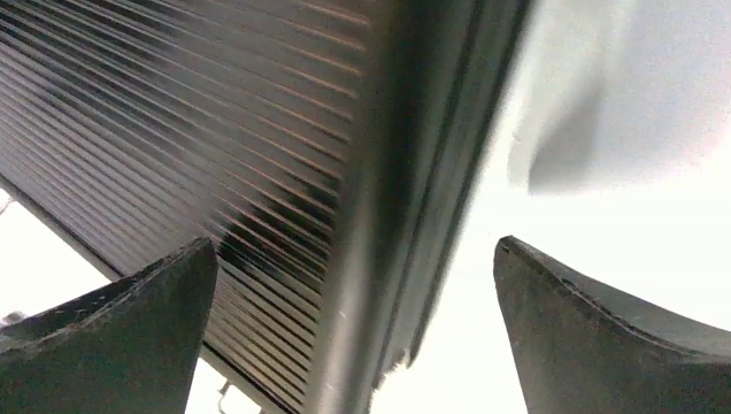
Query: Find the depth of the spot at pixel (x=431, y=48). [cm] No need to be exact.
Result: 10 cm.
Query: How much distance separates the camera from the spot at pixel (x=677, y=227), in cm? No need to be exact.
Result: 14 cm.
Query: How much is the distance from the spot at pixel (x=684, y=77) to the spot at pixel (x=431, y=48), in cm? No need to be exact.
Result: 7 cm.
Query: Please compute the straight-line distance between the spot at pixel (x=264, y=181) and the spot at pixel (x=677, y=227). [cm] No need to be exact.
Result: 11 cm.
Query: Less than 20 cm from the camera: is that where the spot at pixel (x=264, y=181) is? Yes or no?
Result: Yes.
Query: Could you estimate how far the spot at pixel (x=684, y=77) is from the camera, in cm? No need to be exact.
Result: 12 cm.
